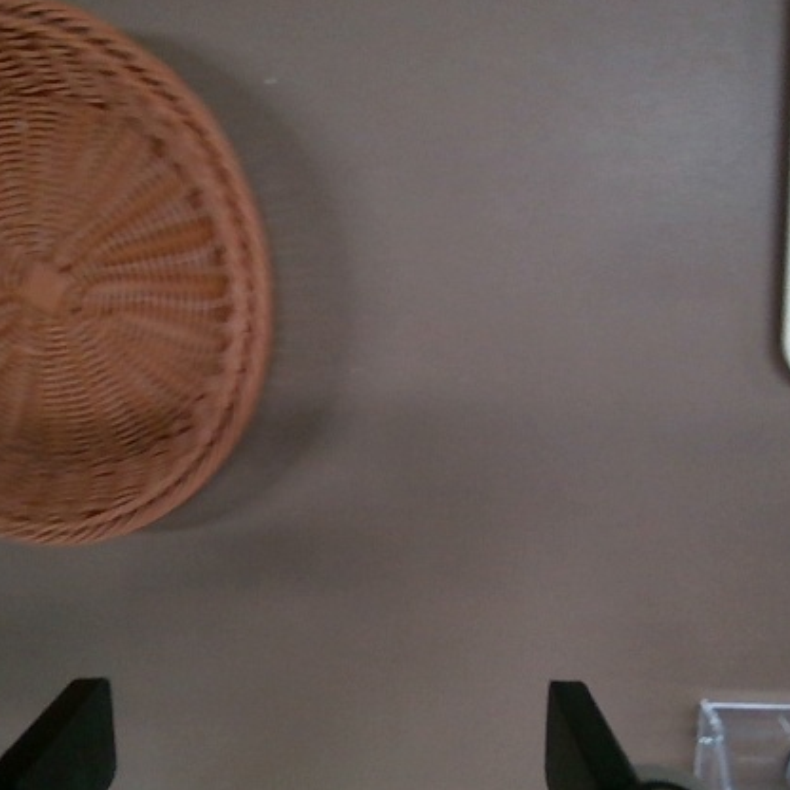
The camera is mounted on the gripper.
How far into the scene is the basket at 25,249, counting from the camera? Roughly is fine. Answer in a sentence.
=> I'd say 437 mm.
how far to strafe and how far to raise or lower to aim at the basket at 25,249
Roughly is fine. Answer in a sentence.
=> Move 204 mm to the left and 127 mm up to align with the basket at 25,249.
